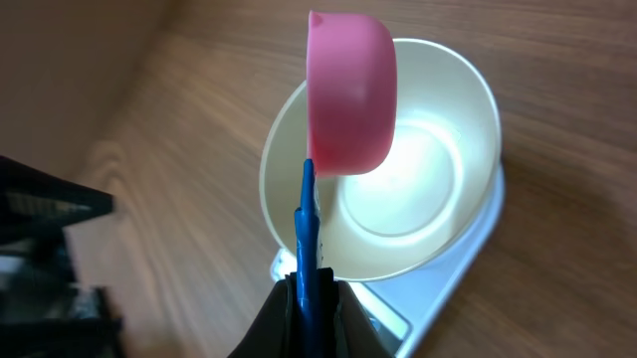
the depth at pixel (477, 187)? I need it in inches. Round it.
8

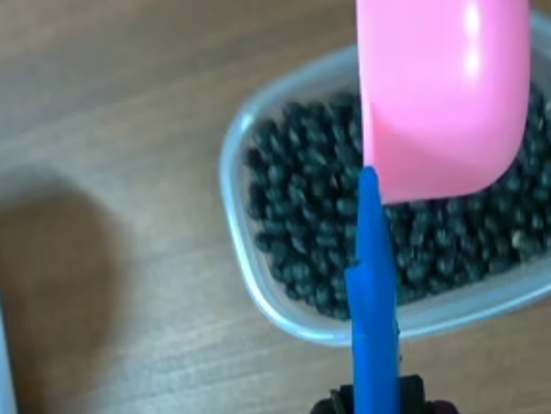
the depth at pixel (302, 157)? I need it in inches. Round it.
11

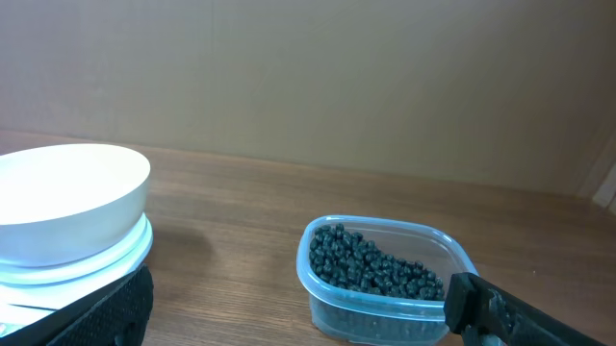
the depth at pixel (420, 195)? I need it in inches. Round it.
22

